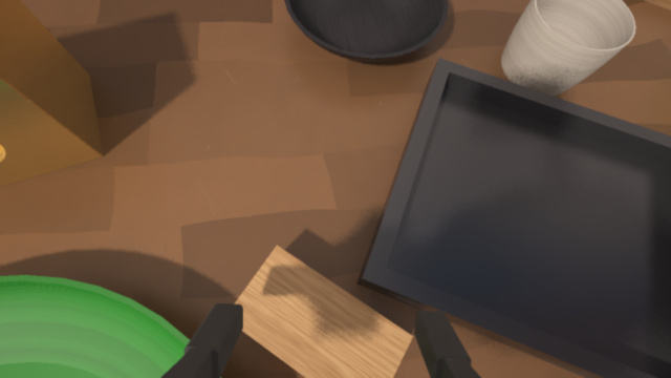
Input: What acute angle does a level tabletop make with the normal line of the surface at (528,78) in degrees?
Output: 9
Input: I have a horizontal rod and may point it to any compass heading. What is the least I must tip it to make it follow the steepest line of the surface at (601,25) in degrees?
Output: 87
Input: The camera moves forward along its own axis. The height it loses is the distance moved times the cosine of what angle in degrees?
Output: 22
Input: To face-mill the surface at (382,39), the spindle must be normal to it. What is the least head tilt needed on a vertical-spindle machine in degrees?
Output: 0
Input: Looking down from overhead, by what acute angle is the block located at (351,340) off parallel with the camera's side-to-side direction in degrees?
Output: 33
